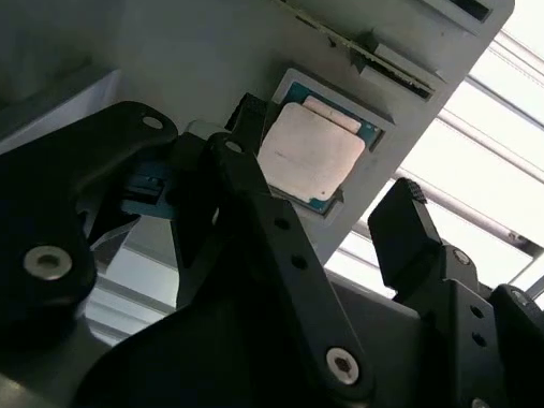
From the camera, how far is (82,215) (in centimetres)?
8.6

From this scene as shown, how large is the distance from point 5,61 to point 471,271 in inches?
8.50

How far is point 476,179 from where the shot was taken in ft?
0.731

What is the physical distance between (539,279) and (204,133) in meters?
0.236

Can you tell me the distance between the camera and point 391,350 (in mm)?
81

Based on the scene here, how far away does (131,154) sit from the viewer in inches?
3.78

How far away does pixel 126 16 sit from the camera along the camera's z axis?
18.6 cm

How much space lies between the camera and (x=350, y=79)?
193mm

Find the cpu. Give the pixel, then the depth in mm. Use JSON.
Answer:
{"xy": [311, 150], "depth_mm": 197}

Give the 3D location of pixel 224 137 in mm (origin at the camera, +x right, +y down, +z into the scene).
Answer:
(-13, -18, 118)

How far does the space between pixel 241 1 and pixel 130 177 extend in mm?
113

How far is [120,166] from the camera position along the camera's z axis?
94 mm

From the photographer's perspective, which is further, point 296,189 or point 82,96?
point 296,189

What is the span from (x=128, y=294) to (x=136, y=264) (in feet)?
0.093

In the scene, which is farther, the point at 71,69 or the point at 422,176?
the point at 422,176

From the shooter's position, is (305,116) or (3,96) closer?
(305,116)

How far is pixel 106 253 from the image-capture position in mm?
218

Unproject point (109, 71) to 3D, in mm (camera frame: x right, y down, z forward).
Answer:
(-74, -61, 196)
